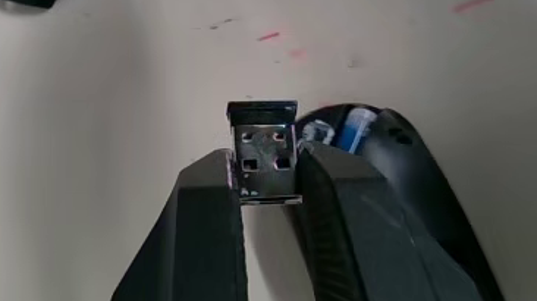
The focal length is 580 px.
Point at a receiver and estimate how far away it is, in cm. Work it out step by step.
Position in the image: (261, 151)
Opposite edges: (262, 101), (264, 202)
Apparent size = √((264 − 262)² + (202 − 101)²) = 101 px
Actual size ≈ 1.9 cm
Depth = focal length × actual size / apparent size = 580 × 1.9 / 101 = 10.9 cm
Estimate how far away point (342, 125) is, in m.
0.227
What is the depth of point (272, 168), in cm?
10.2
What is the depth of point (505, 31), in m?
0.264
